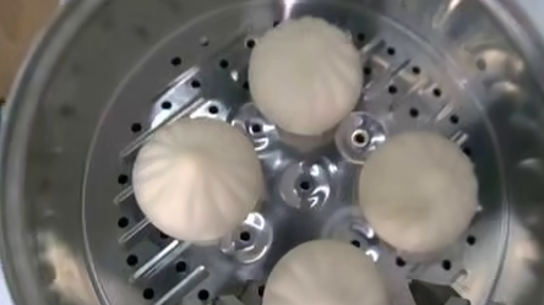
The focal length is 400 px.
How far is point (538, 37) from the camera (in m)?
0.223
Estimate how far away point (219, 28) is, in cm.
28.7
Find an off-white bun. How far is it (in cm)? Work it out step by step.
Position in the image: (305, 61)
Opposite edges: (265, 115), (346, 34)
Apparent size = √((346 - 265)² + (115 - 34)²) = 115 px
Actual size ≈ 7.1 cm
Depth = focal length · actual size / apparent size = 400 · 7.1 / 115 = 24.7 cm
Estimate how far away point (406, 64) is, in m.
0.291
